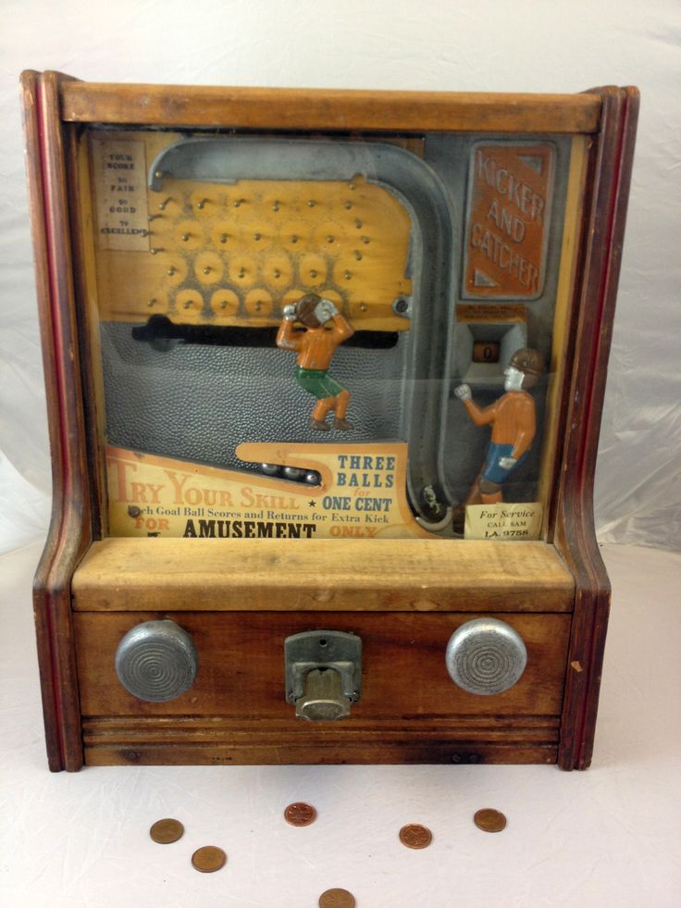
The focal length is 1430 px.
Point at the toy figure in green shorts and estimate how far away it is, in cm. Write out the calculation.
Position in the image: (317, 356)
Edges: (306, 295), (330, 427)
Span in pixels = √((330 - 306)² + (427 - 295)²) = 134 px
Real span ≈ 8.8 cm
Depth = focal length × real span / span in pixels = 1430 × 8.8 / 134 = 93.9 cm
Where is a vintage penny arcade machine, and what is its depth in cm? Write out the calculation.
Position in the image: (322, 421)
Edges: (316, 760), (328, 93)
Span in pixels = √((328 - 316)² + (760 - 93)²) = 667 px
Real span ≈ 43.7 cm
Depth = focal length × real span / span in pixels = 1430 × 43.7 / 667 = 93.7 cm
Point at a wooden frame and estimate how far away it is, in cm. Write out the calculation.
Position in the image: (354, 578)
Edges: (310, 761), (321, 94)
Span in pixels = √((321 - 310)² + (761 - 94)²) = 667 px
Real span ≈ 43.1 cm
Depth = focal length × real span / span in pixels = 1430 × 43.1 / 667 = 92.4 cm
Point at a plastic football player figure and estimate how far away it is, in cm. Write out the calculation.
Position in the image: (506, 425)
Edges: (484, 503), (526, 347)
Span in pixels = √((526 - 484)² + (503 - 347)²) = 162 px
Real span ≈ 10.8 cm
Depth = focal length × real span / span in pixels = 1430 × 10.8 / 162 = 95.3 cm
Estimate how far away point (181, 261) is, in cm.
93.8
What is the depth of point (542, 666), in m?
0.950
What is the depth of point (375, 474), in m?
0.970
